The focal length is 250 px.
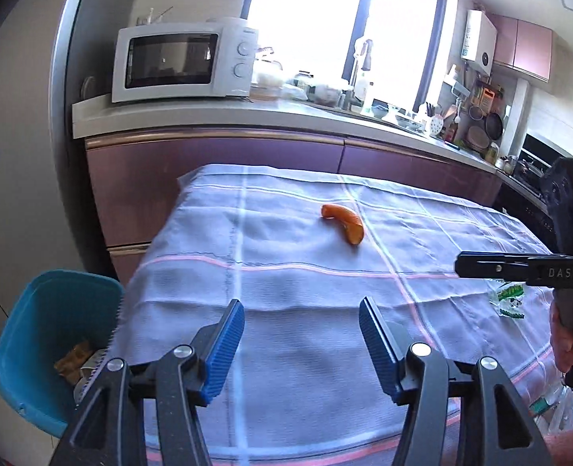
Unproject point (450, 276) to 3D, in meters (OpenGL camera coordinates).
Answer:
(0.210, -0.055, -0.261)

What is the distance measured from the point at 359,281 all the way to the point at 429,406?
0.619ft

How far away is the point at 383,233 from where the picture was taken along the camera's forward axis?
12.56 inches

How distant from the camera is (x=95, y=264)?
22.10 inches

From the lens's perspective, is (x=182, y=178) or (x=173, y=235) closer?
(x=173, y=235)

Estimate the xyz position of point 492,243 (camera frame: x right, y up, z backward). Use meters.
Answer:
(0.416, -0.019, -0.367)

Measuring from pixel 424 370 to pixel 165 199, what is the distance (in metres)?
0.662

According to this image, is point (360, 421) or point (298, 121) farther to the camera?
point (298, 121)

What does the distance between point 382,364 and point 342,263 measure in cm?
17.6

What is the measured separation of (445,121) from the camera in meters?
1.435

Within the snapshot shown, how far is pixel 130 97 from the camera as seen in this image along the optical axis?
551 mm

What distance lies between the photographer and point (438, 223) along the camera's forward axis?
38.4cm

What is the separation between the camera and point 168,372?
0.064 meters

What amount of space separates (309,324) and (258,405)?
0.076m

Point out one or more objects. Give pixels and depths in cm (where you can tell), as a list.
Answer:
- microwave [183, 58]: 55.2 cm
- orange peel [354, 223]: 28.7 cm
- purple kitchen counter [299, 118]: 61.0 cm
- stove [538, 174]
- teal bin [48, 342]
- cloth-covered table [299, 302]: 19.5 cm

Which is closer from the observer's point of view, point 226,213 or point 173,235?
point 173,235

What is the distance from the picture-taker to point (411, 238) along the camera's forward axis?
322 mm

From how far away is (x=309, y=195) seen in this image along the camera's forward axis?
0.367 m
